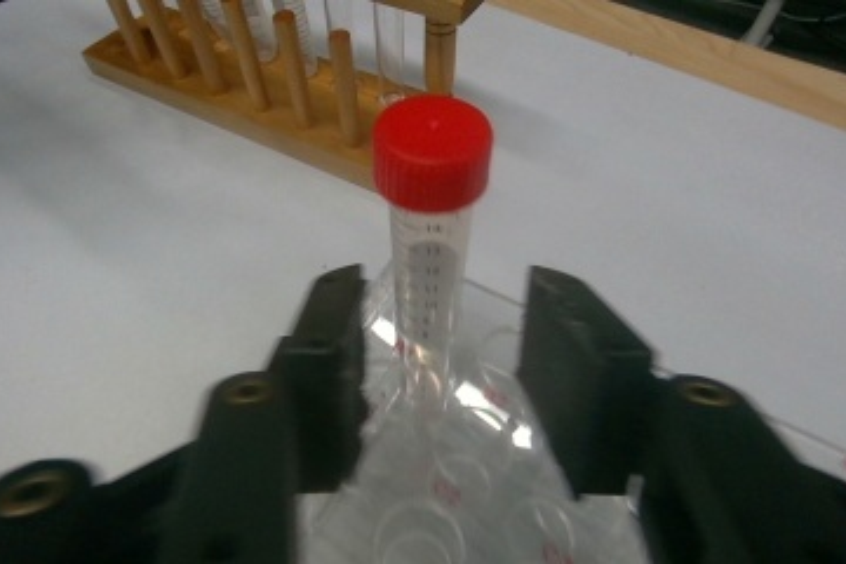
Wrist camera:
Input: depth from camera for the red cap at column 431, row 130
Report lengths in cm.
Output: It's about 8.6 centimeters away.
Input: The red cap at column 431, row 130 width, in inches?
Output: Somewhere near 0.8 inches.
